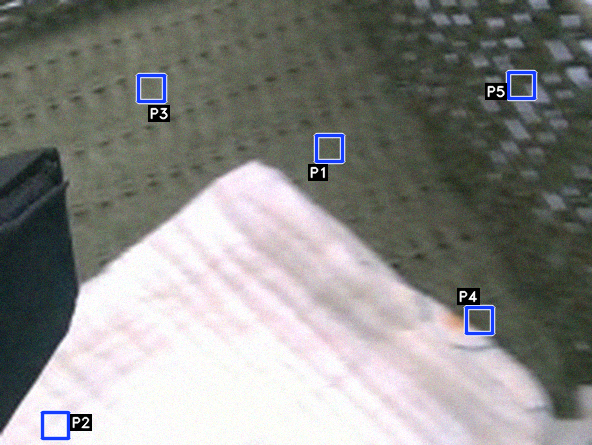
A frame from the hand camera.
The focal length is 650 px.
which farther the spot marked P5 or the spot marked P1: the spot marked P1
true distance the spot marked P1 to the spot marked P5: 9.7 centimeters
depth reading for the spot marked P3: 29.4 centimeters
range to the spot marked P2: 20.7 centimeters
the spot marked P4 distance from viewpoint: 23.8 centimeters
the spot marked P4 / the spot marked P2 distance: 14.7 centimeters
